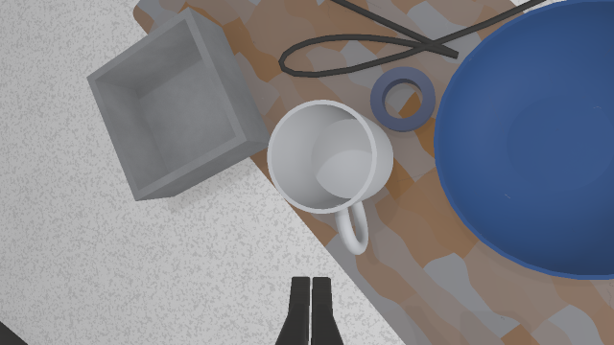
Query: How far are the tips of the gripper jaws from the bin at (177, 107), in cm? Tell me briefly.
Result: The bin at (177, 107) sits 33 cm from the gripper's fingertips.
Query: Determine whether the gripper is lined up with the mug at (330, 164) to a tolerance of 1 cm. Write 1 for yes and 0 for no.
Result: 0
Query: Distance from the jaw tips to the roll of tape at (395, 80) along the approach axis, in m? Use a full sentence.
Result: The fingertips would draw level with the roll of tape at (395, 80) after a forward move of 0.23 m.
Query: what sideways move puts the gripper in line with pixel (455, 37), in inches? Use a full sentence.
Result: The TCP must translate sideways to align with pixel (455, 37), by 4 in to the right.
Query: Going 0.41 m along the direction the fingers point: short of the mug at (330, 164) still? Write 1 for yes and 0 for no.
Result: 0
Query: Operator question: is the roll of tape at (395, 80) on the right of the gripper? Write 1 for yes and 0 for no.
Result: 1
